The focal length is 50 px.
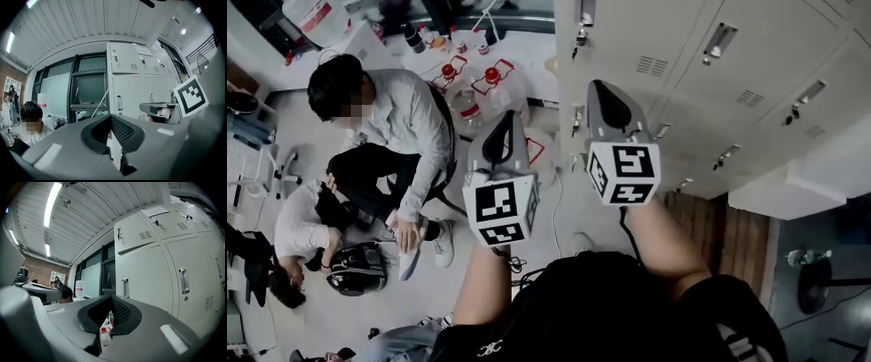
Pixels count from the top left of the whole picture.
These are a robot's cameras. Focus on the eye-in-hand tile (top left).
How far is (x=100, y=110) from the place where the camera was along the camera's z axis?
1.03 m

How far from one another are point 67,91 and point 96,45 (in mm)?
1372

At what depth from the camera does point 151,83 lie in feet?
1.39

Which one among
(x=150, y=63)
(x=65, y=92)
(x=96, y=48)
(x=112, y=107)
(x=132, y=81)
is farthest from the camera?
(x=96, y=48)

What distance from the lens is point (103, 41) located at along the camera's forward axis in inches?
43.59

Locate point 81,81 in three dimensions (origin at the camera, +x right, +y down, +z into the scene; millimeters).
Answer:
(-784, -210, 1255)

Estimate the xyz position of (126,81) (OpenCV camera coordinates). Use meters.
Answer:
(0.121, -0.065, 0.414)

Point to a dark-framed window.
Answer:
[88, 91]

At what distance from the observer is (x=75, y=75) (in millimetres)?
1157

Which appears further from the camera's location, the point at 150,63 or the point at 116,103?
the point at 150,63

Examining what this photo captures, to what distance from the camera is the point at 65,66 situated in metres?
1.32

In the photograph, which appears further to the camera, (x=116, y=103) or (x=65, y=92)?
(x=65, y=92)

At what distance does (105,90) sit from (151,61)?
3.132 feet

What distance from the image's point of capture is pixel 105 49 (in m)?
1.31

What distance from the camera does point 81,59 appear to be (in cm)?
142.9

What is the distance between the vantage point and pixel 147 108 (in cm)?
14.0

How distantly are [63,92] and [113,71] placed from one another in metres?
1.46

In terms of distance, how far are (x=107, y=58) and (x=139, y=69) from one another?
316 mm
